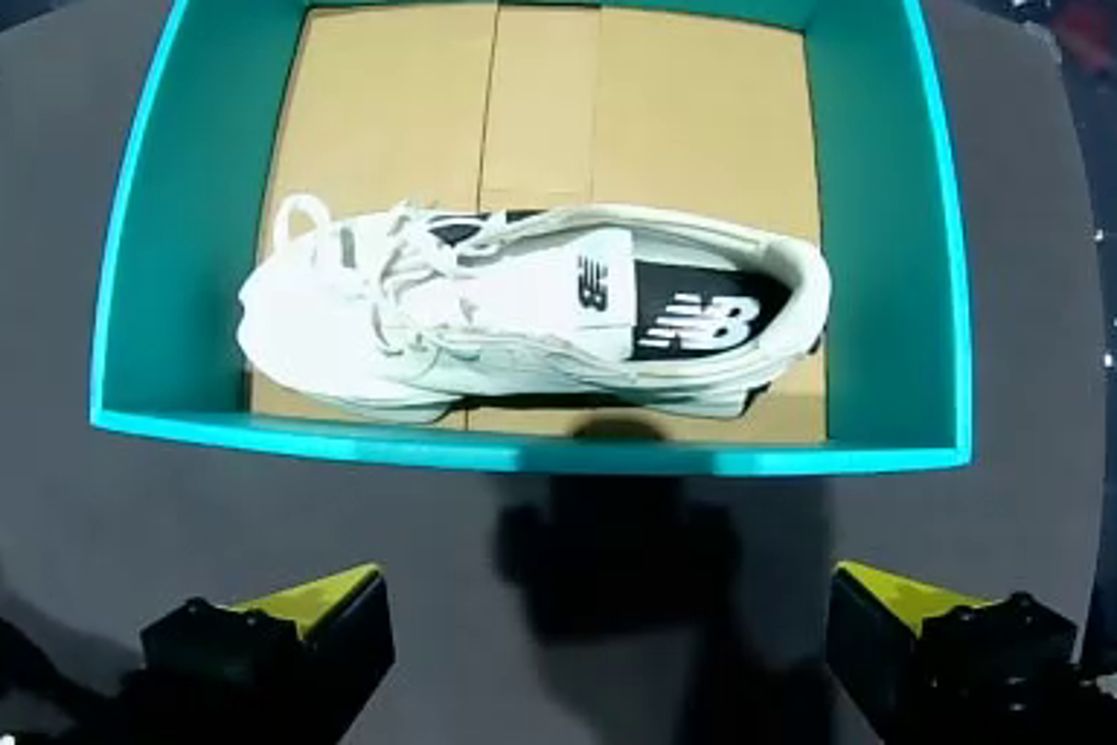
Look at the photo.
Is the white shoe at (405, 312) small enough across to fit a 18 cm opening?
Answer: yep
